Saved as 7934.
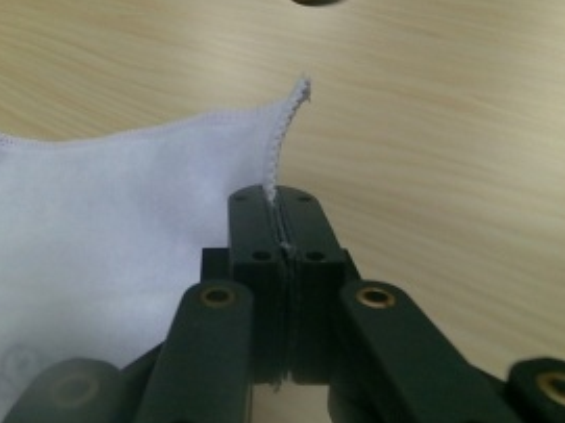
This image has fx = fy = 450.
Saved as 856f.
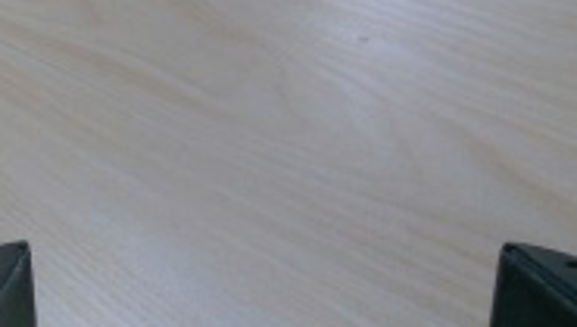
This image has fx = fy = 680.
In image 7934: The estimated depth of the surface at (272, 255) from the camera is 82 mm.
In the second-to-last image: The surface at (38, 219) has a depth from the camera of 193 mm.
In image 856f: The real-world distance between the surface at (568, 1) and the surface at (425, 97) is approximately 65 mm.
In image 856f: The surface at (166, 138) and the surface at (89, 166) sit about 26 mm from each other.
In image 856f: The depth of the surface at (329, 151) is 202 mm.
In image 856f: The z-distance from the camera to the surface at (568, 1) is 240 mm.
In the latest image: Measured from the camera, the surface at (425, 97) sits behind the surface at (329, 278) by 44 mm.
